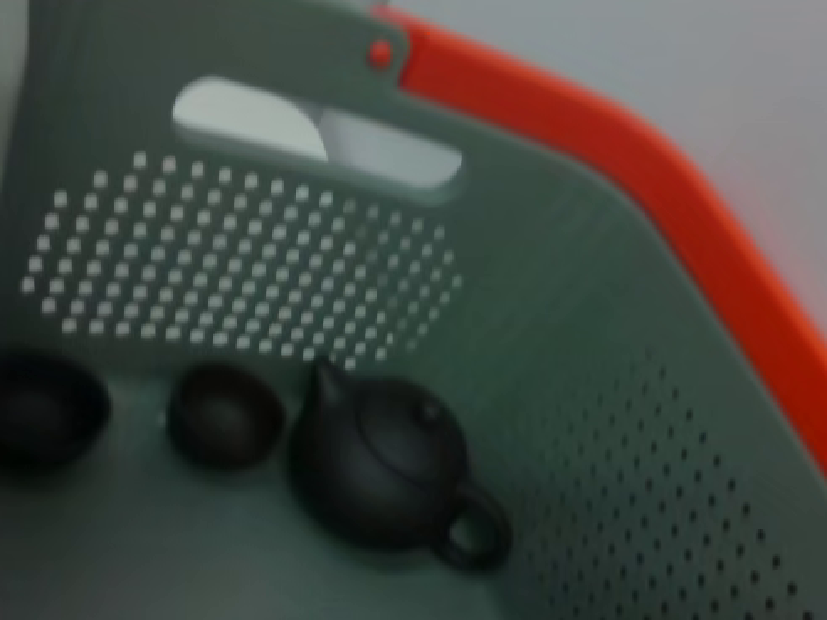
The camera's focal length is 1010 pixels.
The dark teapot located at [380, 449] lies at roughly 16.4 inches from the camera.
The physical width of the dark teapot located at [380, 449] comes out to 3.4 inches.
